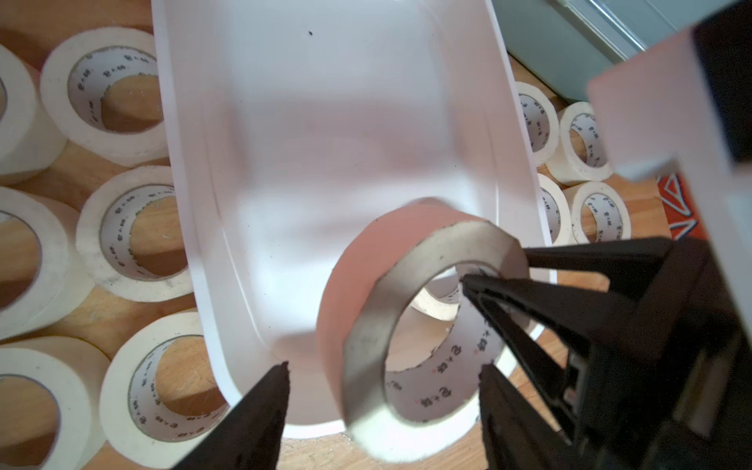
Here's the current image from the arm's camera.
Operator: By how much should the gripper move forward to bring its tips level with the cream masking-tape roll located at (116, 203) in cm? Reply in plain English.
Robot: Along the tool axis, the cream masking-tape roll located at (116, 203) sits beyond the tool tip by 15.1 cm.
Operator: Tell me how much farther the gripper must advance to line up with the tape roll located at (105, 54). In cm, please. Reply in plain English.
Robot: Along the gripper's pointing direction, the tape roll located at (105, 54) lies ahead of the fingertips by 22.4 cm.
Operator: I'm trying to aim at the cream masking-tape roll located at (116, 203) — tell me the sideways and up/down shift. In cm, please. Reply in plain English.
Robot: The alignment correction needed for the cream masking-tape roll located at (116, 203) in the gripper's frame is 22.9 cm to the left and 0.3 cm up.
